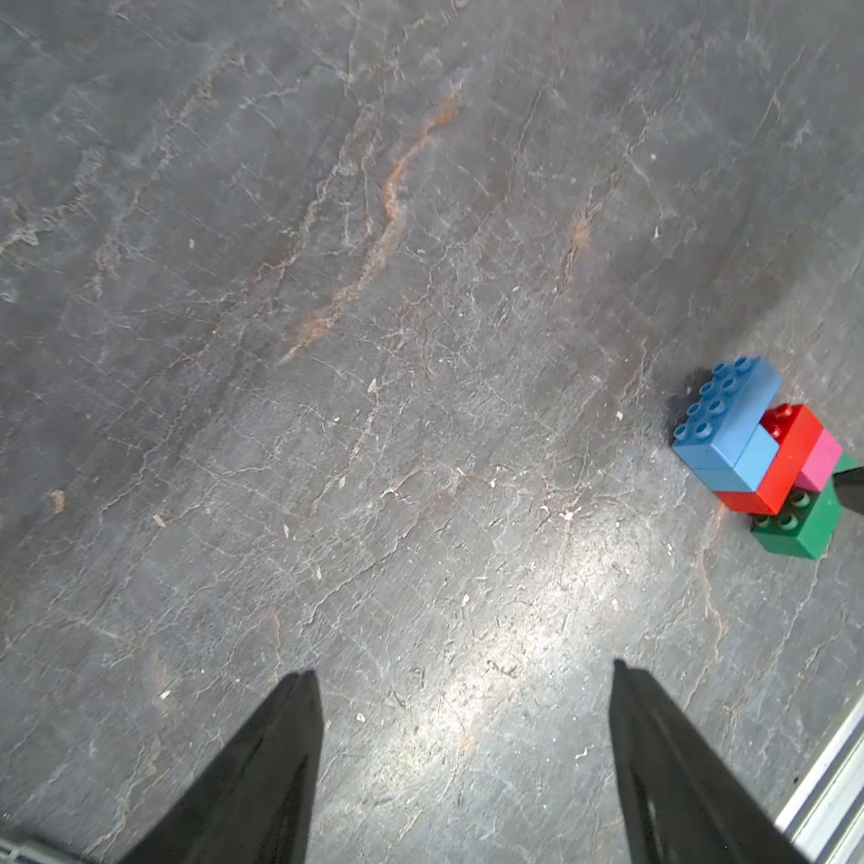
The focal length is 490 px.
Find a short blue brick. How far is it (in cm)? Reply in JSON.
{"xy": [722, 416], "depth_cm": 27.5}
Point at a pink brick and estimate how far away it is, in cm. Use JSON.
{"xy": [825, 456], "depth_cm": 29.2}
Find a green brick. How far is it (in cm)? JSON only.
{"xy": [796, 533], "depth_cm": 28.3}
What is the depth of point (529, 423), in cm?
27.3
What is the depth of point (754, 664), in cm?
30.2
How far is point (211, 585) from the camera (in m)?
0.22
